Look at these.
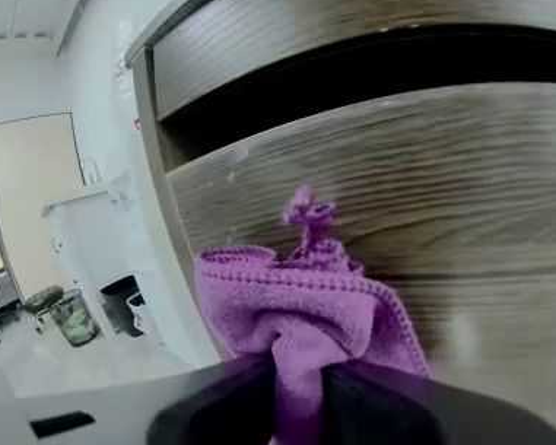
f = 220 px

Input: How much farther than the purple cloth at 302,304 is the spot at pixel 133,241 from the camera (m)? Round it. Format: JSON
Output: {"answer_m": 0.61}
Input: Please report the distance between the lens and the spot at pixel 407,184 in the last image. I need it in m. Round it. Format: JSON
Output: {"answer_m": 0.06}
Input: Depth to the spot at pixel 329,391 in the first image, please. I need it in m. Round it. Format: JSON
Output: {"answer_m": 0.08}
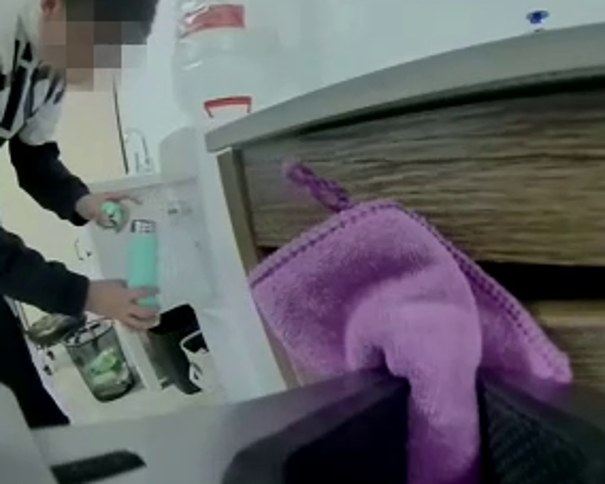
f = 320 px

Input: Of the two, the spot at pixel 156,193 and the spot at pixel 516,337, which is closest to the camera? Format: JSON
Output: {"answer": "spot at pixel 516,337"}
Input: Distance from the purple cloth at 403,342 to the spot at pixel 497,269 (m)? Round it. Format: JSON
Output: {"answer_m": 0.04}
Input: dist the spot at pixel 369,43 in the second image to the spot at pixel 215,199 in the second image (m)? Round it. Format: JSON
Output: {"answer_m": 0.47}
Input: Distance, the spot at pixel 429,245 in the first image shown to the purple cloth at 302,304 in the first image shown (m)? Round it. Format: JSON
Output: {"answer_m": 0.05}
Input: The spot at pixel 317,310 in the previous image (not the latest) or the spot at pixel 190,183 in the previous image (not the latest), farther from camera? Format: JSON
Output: {"answer": "spot at pixel 190,183 in the previous image (not the latest)"}
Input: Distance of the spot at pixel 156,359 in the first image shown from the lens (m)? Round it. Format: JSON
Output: {"answer_m": 0.85}
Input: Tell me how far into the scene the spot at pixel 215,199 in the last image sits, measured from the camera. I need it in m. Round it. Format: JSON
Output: {"answer_m": 0.73}
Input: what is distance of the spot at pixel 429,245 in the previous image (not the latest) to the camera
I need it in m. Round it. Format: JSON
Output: {"answer_m": 0.06}
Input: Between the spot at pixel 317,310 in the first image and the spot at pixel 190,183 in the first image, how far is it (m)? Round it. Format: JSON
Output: {"answer_m": 0.09}
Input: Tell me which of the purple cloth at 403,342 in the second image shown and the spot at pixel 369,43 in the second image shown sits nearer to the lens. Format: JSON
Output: {"answer": "purple cloth at 403,342 in the second image shown"}
